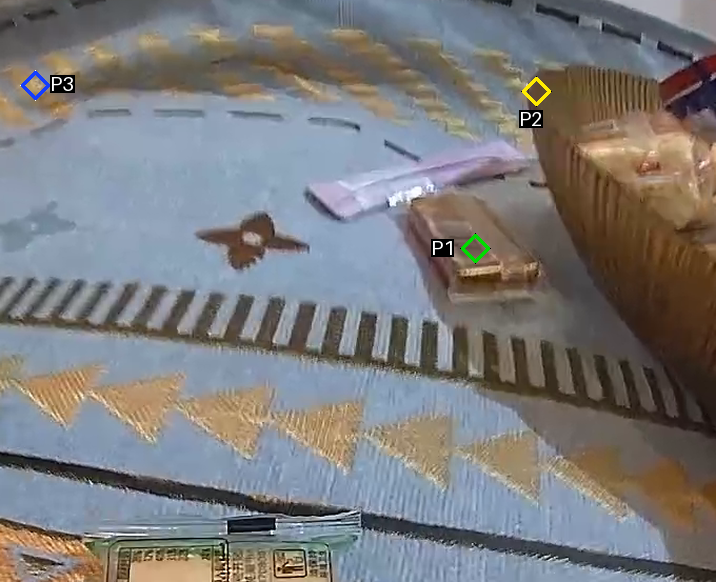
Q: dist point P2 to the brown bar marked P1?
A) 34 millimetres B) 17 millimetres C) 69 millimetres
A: C
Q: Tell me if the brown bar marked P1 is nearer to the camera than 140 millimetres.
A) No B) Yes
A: A
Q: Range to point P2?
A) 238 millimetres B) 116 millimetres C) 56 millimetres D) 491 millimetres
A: A
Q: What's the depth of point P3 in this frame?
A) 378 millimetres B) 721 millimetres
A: A
